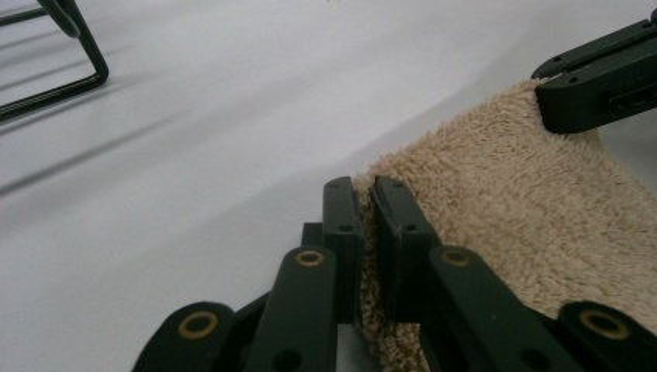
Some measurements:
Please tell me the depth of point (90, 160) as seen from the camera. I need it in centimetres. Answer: 11.2
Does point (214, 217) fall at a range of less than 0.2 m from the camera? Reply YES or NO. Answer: YES
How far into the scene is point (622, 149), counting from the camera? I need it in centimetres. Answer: 16.2
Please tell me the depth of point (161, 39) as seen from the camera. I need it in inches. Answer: 5.5
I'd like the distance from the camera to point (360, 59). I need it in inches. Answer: 6.1
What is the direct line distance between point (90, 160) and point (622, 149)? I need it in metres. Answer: 0.228
